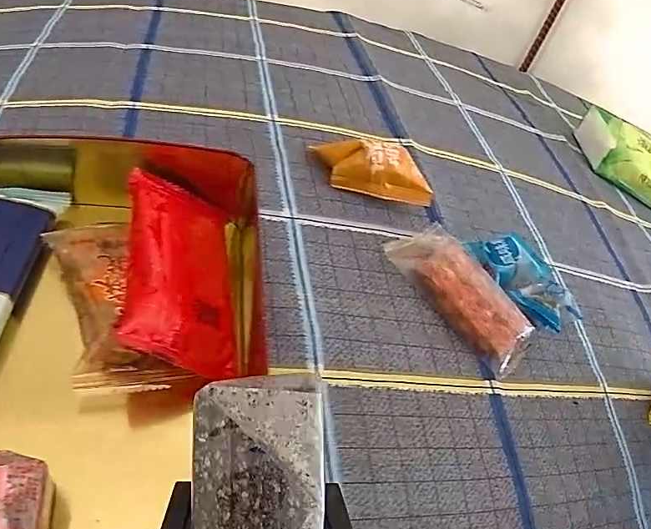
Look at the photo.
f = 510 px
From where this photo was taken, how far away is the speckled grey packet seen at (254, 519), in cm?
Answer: 8.9 cm
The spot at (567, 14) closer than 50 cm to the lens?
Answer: No
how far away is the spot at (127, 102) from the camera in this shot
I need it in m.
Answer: 0.353 m
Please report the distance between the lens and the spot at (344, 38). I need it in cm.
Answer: 54.9 cm
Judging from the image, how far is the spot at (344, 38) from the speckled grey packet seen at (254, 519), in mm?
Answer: 555 mm
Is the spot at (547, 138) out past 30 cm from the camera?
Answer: Yes
